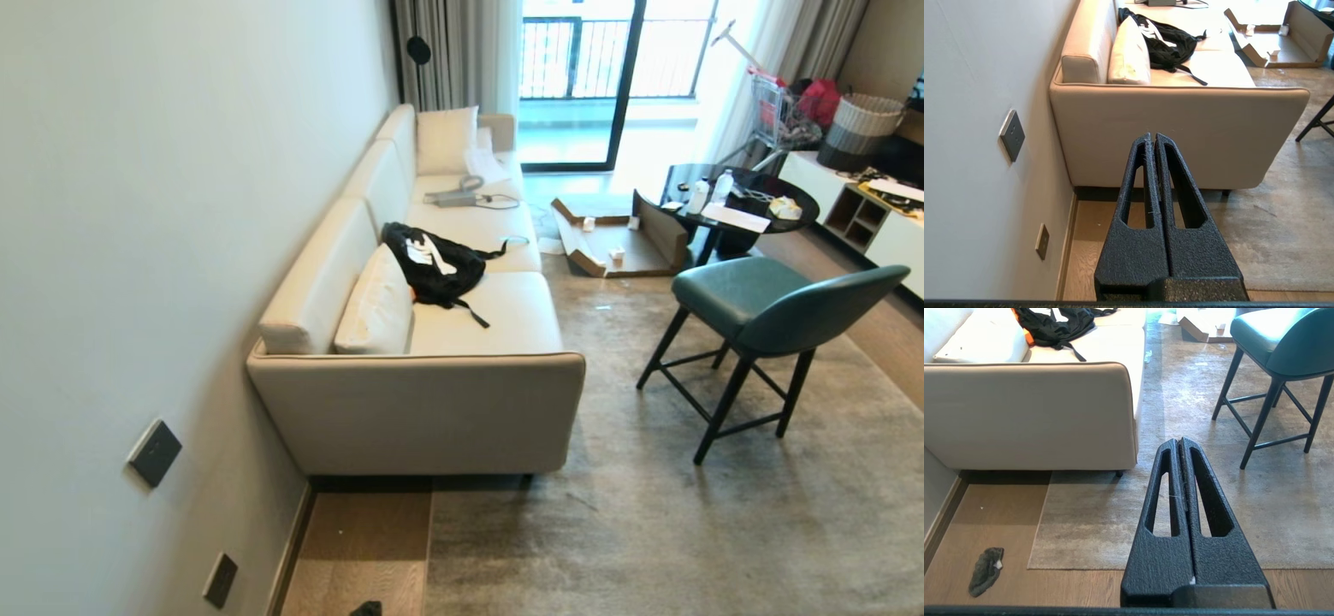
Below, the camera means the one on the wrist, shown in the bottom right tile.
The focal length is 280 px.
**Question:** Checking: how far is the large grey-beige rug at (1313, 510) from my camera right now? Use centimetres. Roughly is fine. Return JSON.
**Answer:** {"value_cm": 127}

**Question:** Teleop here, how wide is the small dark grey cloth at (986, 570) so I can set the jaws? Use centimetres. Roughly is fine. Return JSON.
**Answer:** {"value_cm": 11}

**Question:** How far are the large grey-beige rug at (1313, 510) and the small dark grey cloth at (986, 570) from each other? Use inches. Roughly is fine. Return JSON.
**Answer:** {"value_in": 55}

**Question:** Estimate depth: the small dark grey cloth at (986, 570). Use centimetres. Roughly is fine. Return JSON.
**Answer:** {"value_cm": 111}

